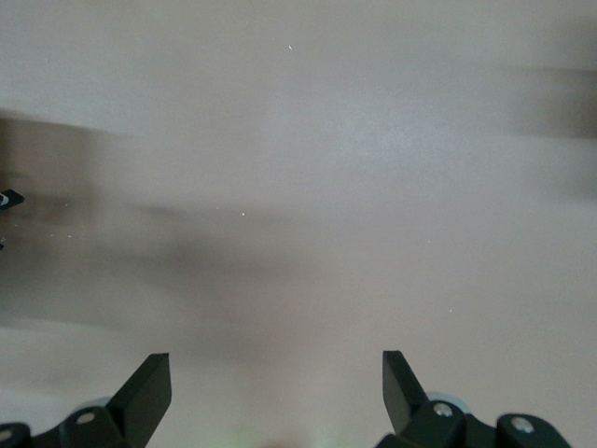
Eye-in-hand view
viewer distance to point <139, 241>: 24.7 inches.
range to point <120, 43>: 22.4 inches.
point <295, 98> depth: 22.6 inches.
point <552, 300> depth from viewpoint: 24.0 inches.
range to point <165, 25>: 22.1 inches.
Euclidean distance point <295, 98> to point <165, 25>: 9.2 inches.
